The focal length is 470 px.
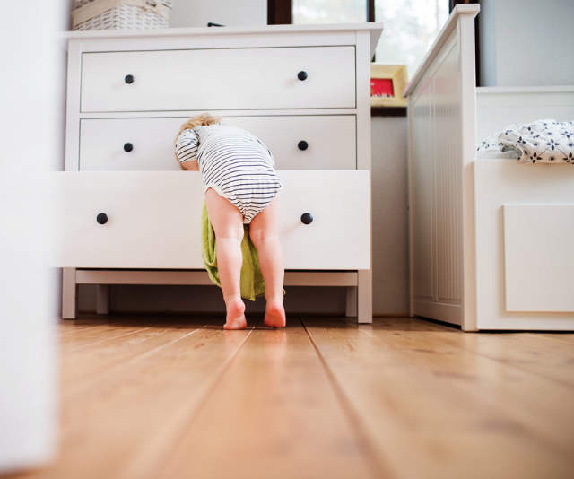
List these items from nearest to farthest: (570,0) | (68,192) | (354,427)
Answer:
1. (354,427)
2. (68,192)
3. (570,0)

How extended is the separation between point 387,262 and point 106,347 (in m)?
1.28

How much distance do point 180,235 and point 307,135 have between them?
528mm

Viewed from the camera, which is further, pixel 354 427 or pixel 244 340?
pixel 244 340

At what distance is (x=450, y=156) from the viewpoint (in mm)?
1298

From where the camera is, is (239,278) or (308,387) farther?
(239,278)

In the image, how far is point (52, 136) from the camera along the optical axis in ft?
0.88

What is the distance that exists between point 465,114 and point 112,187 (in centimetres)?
92

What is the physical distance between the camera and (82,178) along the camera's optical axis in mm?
1240

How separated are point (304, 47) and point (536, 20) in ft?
3.46

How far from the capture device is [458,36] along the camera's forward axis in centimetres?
121

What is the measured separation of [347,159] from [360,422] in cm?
115

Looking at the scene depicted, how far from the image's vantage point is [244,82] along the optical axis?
58.4 inches

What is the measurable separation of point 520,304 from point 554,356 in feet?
1.34

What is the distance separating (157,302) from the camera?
180 centimetres

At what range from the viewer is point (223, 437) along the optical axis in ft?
1.05

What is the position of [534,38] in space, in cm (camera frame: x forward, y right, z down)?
(185, 98, -80)

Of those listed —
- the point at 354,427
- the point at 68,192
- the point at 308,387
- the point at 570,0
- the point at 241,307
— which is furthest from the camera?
the point at 570,0

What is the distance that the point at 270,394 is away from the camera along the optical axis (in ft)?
1.48

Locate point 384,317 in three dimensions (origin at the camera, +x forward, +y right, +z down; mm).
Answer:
(1706, 355, 286)

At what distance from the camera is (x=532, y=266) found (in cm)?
110

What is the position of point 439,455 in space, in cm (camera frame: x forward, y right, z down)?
(29, 9, 13)
